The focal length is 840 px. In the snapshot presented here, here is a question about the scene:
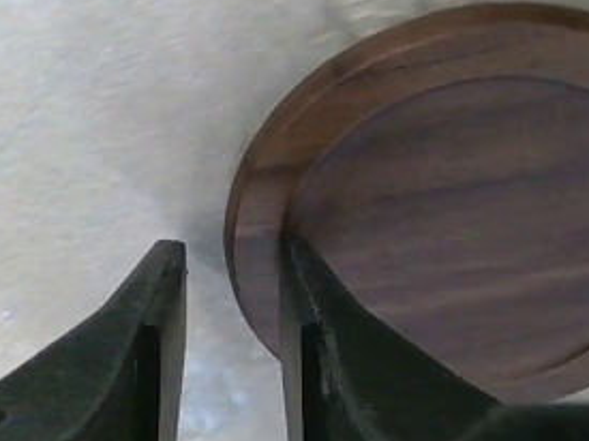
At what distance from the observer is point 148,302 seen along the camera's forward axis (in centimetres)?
11.0

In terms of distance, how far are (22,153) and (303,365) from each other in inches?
2.88

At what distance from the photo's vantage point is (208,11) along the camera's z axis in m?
0.130

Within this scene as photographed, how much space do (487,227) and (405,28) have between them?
0.038 meters

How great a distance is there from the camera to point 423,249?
0.150 meters

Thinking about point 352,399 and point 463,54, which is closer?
point 352,399

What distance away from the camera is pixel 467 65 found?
12.9 centimetres

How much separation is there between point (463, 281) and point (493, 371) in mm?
25

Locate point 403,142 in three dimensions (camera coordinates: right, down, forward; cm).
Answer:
(1.7, -1.3, 13.6)

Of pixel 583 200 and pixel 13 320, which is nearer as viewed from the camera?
pixel 583 200

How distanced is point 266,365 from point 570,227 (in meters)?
0.067

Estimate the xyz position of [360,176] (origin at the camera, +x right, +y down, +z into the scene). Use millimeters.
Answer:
(11, -7, 140)

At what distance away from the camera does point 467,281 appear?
0.154 metres

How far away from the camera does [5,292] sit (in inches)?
6.42

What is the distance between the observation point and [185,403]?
184 millimetres

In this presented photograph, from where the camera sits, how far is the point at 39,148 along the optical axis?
14.4cm

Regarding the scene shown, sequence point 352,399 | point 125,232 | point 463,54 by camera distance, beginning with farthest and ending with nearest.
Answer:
point 125,232, point 463,54, point 352,399

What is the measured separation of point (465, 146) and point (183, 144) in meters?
0.047

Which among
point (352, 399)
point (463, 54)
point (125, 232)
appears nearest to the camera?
point (352, 399)

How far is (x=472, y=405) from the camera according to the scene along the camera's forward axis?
79 mm

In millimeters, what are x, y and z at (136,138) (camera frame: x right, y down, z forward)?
(-27, -14, 144)

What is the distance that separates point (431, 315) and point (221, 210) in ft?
0.143

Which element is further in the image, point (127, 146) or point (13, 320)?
point (13, 320)
